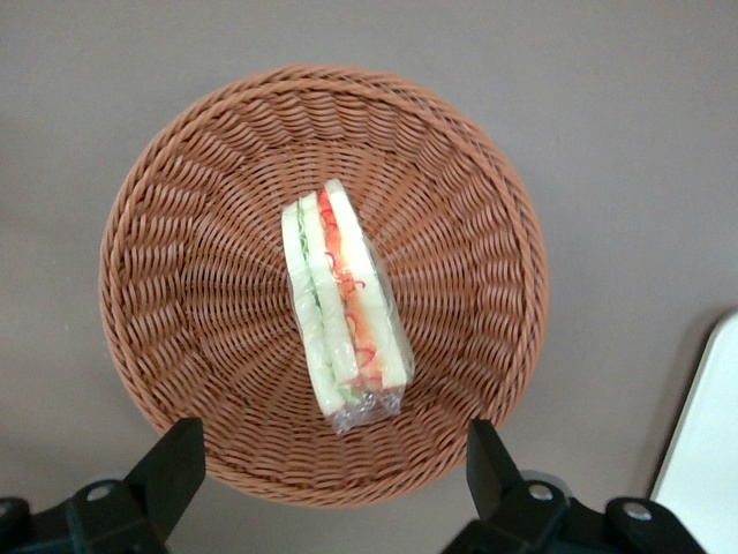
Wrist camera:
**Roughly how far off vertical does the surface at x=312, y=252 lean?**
48°

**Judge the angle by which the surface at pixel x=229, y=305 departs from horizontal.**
7°

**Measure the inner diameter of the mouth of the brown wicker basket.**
0.273 m

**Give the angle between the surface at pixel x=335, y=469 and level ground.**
57°

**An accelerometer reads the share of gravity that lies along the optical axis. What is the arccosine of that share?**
8°

